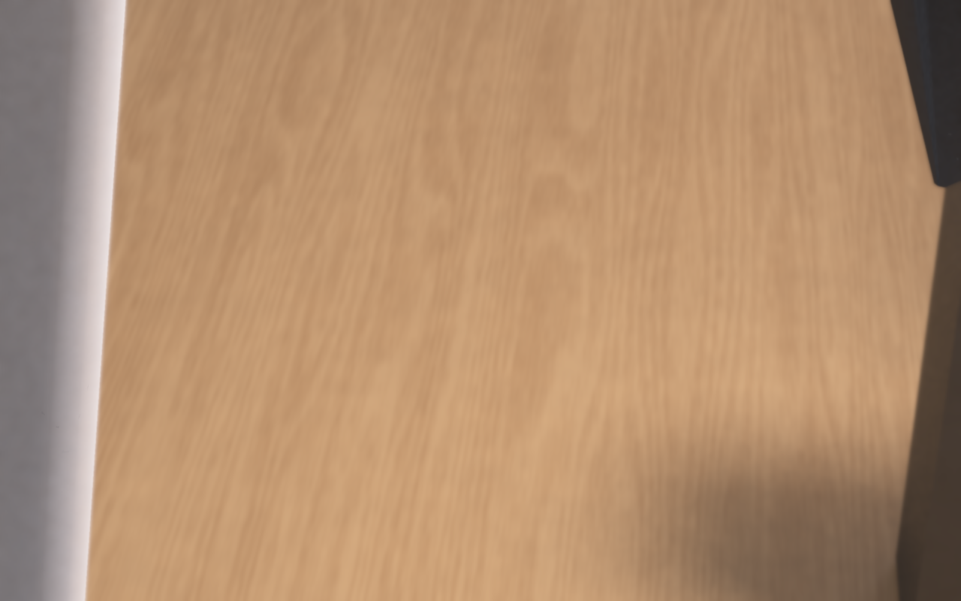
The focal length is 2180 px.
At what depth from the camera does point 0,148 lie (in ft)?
1.393

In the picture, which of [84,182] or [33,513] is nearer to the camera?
[84,182]

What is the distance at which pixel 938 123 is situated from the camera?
1.815ft

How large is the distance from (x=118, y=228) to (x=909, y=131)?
0.999m

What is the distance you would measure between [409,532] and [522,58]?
946 mm

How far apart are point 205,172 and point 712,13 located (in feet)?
2.527

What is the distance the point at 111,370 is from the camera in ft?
7.849

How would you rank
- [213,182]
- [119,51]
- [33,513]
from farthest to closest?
[213,182]
[33,513]
[119,51]

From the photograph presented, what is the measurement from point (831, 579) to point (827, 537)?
0.060m

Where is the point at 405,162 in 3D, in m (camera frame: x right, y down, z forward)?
(-0.094, -0.172, 2.726)

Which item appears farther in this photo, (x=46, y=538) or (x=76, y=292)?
(x=46, y=538)

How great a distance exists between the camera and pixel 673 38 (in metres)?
2.969

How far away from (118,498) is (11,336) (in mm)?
1802

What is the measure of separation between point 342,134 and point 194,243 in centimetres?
29.0

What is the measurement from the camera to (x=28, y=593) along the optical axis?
493mm

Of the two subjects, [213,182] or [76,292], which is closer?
[76,292]

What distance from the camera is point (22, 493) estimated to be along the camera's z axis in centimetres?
47.5

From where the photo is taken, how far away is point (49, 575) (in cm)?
49.5

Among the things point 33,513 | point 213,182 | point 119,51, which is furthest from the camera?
point 213,182

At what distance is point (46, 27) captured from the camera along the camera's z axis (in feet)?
1.356

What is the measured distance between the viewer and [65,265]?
0.448 metres

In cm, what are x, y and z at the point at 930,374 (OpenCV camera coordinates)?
(39.5, 6.5, 191.6)

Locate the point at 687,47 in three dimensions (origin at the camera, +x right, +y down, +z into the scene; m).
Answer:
(0.279, -0.341, 2.948)
